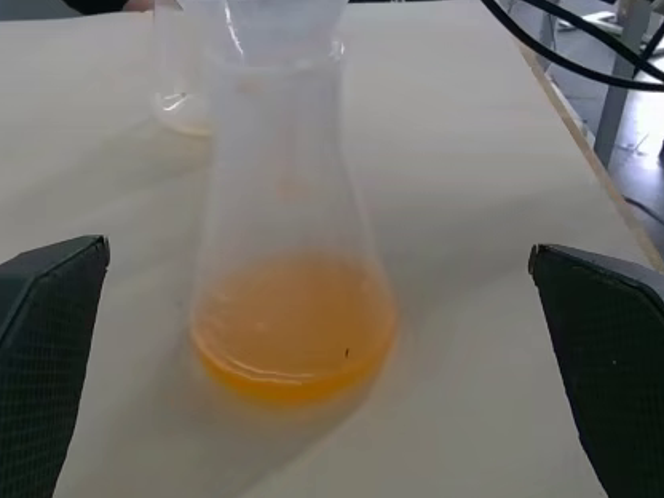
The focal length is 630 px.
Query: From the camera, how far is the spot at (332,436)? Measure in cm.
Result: Approximately 23.5 cm.
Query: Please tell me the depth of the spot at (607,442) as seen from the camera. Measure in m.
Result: Approximately 0.084 m.
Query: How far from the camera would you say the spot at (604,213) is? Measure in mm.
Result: Approximately 360 mm.
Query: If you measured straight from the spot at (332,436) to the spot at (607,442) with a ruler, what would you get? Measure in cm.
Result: Approximately 16.1 cm.
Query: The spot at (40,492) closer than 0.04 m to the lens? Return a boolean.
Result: False
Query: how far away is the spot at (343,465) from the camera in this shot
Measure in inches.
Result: Approximately 8.9 in.
